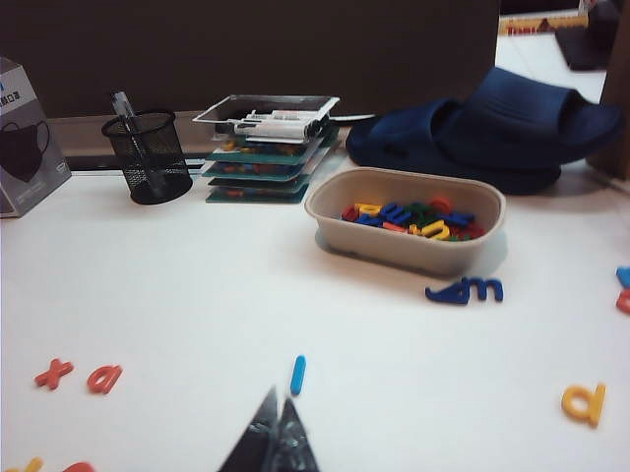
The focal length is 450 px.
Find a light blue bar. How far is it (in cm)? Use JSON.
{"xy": [298, 376], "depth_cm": 33.3}
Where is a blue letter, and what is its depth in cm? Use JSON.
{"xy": [466, 291], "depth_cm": 38.7}
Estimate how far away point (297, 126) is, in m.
0.567
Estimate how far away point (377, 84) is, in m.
0.675
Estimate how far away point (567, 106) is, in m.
0.492
